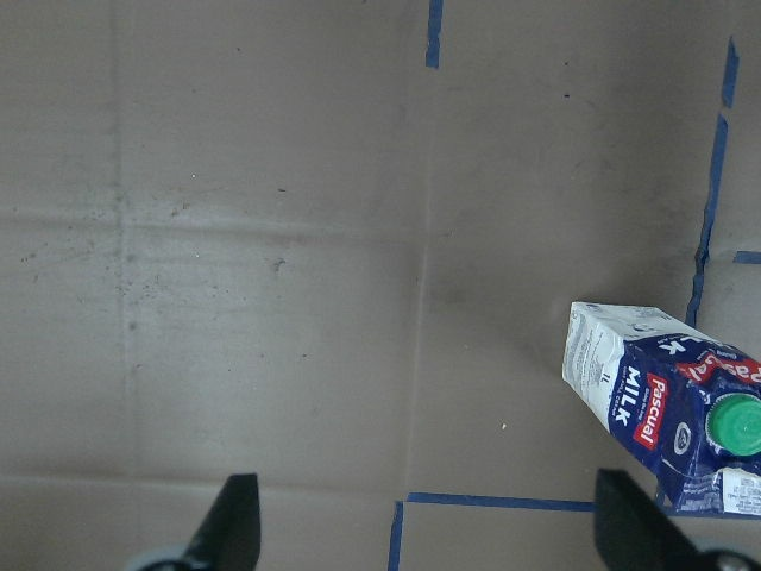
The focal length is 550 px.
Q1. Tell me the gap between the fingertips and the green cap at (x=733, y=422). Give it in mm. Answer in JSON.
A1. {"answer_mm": 211}

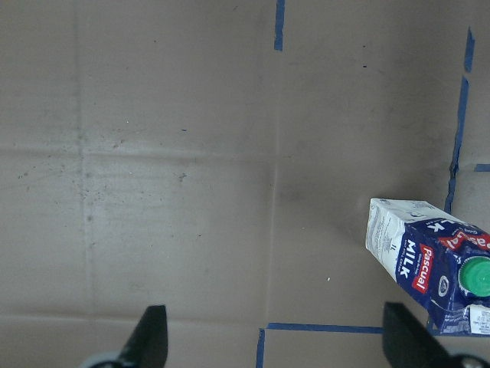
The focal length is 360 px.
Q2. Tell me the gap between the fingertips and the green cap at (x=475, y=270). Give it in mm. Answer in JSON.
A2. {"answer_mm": 213}

